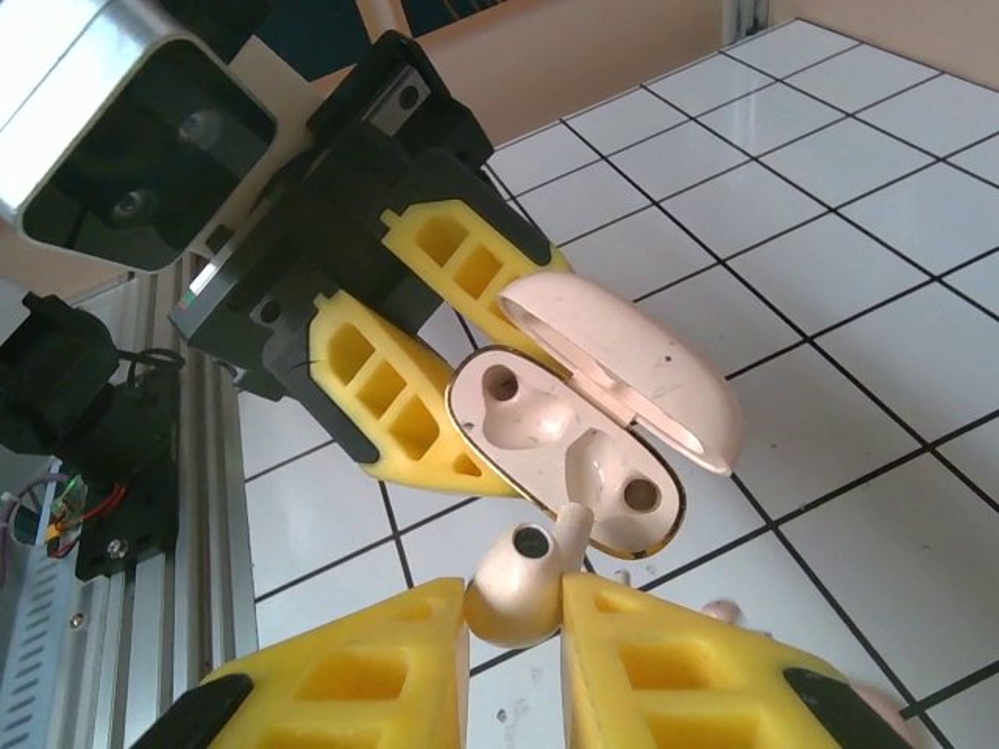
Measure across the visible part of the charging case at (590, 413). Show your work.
Physical size ≈ 4.2 cm
Opposite edges: (526, 497), (658, 325)
Apparent size = sqrt((658 - 526)^2 + (497 - 325)^2) = 217 px
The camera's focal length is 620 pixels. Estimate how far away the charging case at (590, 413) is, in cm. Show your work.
Distance from the camera = focal length * physical size / apparent size = 620 * 4.2 / 217 = 12.0 cm
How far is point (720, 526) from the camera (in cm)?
34.3
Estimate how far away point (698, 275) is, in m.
0.474
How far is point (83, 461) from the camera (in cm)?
43.9
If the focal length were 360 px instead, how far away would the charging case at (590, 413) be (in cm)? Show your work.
Distance from the camera = focal length * physical size / apparent size = 360 * 4.2 / 217 = 7.0 cm
